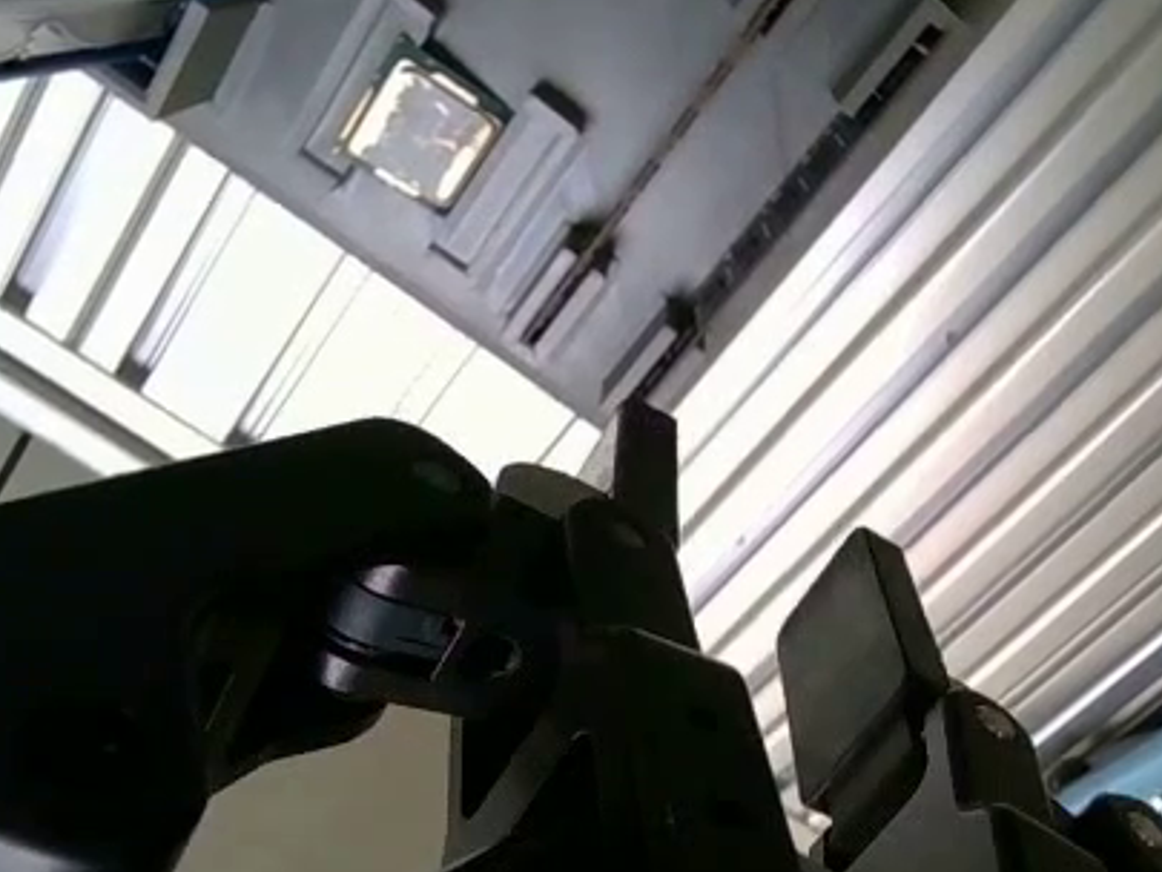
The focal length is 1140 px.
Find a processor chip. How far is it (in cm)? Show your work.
Position in the image: (423, 127)
Endpoints: (386, 183), (457, 79)
Size in the image = √((457 - 386)² + (183 - 79)²) = 126 px
Actual size ≈ 3.5 cm
Depth = focal length × actual size / size in the image = 1140 × 3.5 / 126 = 31.7 cm
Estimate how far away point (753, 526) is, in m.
0.391
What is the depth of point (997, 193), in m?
0.332
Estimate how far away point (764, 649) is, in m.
0.417
